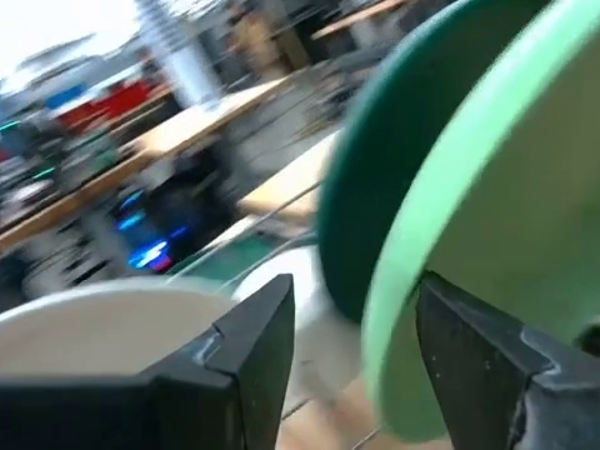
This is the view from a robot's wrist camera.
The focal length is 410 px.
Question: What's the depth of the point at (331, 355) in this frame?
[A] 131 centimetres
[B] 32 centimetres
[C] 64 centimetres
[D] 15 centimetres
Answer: [B]

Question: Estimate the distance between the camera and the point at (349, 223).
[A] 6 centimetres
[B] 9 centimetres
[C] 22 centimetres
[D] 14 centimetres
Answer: [C]

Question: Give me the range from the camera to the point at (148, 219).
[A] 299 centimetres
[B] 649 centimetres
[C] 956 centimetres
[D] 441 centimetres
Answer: [A]

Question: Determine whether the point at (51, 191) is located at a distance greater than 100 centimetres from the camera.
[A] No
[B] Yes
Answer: [B]

